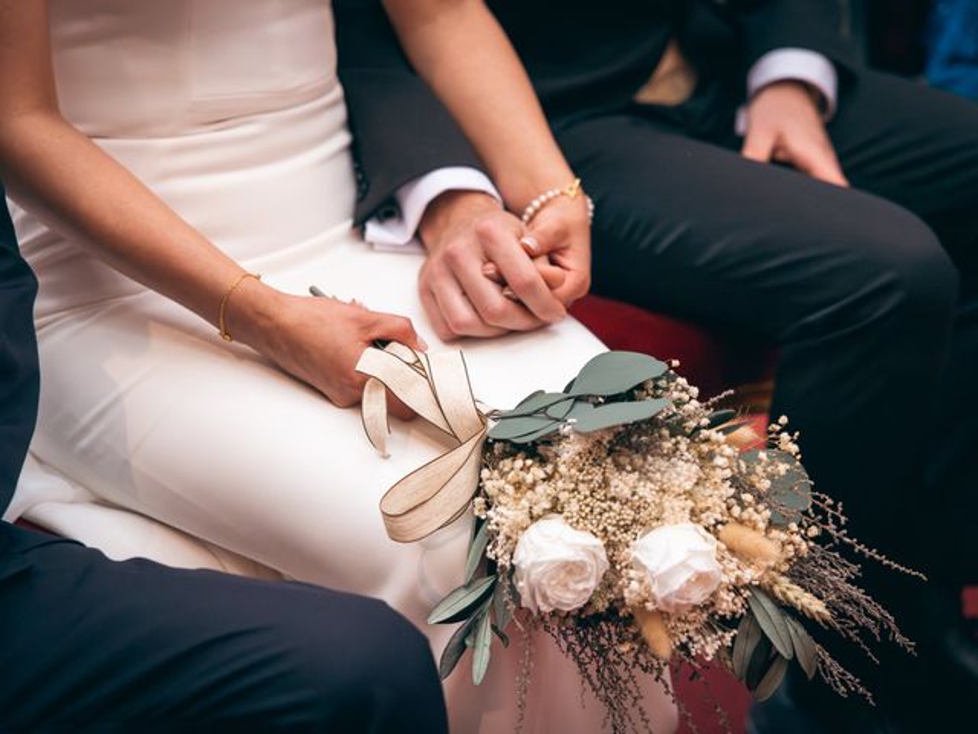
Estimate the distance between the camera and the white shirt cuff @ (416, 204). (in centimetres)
118.1 cm.
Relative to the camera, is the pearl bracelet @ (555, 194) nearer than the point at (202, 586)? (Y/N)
N.
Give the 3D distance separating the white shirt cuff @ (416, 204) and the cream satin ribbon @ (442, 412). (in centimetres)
24.3 cm.
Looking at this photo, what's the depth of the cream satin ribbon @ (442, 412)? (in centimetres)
99.7 cm.
